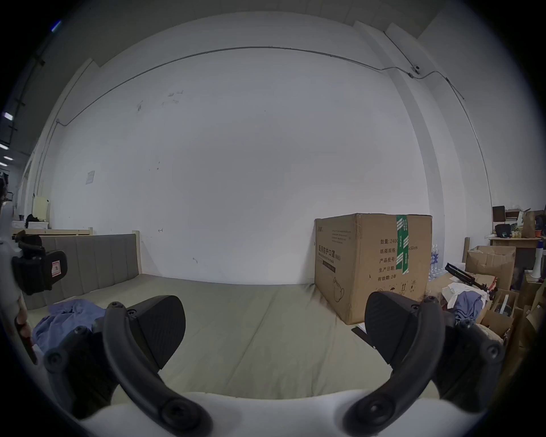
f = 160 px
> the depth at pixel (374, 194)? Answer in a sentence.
The camera is 1242 millimeters from pixel (374, 194).
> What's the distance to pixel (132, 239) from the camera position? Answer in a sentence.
The camera is 1028 millimeters from pixel (132, 239).
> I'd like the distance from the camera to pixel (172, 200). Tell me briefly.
Estimated at 1162 millimeters.
